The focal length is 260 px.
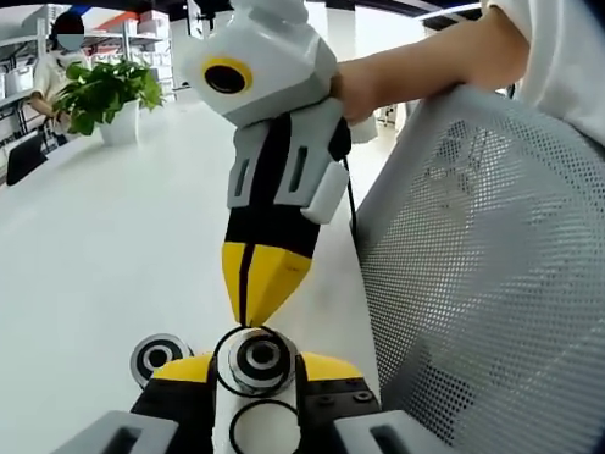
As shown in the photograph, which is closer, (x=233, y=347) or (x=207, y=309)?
(x=233, y=347)

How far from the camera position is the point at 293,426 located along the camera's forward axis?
0.117m

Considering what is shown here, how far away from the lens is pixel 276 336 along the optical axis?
150mm

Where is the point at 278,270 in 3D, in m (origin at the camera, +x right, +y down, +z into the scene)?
(-0.012, 0.021, 0.126)

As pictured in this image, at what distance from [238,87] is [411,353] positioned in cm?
20.7

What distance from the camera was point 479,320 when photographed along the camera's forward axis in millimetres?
128

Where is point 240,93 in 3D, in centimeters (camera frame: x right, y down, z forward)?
(-3.2, -7.6, 12.8)

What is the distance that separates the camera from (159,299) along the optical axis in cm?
18.4

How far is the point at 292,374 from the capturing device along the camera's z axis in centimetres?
13.2

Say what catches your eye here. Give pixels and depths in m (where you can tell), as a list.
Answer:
- loose ring [232,435]
- metal wheel [259,358]: 0.136 m

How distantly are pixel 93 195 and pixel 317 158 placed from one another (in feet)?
1.392

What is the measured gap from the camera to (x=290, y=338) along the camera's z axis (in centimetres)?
17.0

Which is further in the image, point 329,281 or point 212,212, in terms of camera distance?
point 212,212

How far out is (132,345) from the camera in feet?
0.472

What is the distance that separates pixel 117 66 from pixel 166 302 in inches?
30.54

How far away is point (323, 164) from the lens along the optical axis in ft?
0.413

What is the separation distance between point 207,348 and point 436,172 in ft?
0.774

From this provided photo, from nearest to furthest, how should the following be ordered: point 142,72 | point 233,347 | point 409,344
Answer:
point 233,347 → point 409,344 → point 142,72
